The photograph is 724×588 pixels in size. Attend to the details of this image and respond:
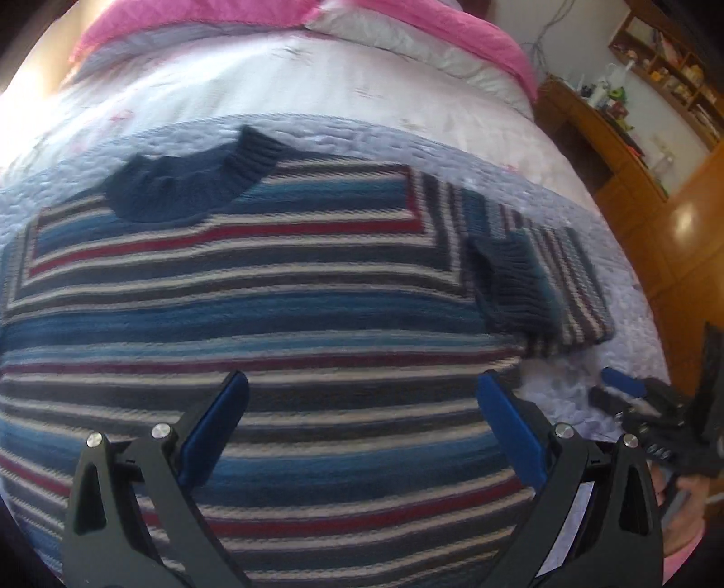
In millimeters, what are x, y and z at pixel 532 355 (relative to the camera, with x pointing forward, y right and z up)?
(216, 154, -52)

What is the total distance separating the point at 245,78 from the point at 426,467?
1.536ft

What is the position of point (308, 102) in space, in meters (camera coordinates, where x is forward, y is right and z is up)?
(0.279, -0.067, 0.242)

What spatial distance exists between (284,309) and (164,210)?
0.444 ft

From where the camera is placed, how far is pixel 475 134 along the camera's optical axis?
0.40 metres

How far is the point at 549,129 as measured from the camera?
52.20 inches

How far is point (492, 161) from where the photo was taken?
37.1 centimetres

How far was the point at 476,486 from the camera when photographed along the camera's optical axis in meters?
0.15

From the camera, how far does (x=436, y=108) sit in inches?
15.69

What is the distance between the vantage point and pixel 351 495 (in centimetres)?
13.1

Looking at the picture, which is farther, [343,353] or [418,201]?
[418,201]

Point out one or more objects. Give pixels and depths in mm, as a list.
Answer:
- striped knit sweater (281,317): 161 mm

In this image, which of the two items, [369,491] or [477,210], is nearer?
[369,491]

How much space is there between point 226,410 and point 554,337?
10.49 inches

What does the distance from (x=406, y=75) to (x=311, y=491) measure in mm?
645

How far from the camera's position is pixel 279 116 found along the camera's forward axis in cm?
24.3

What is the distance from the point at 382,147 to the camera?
0.26m

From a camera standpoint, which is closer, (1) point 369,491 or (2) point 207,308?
(1) point 369,491
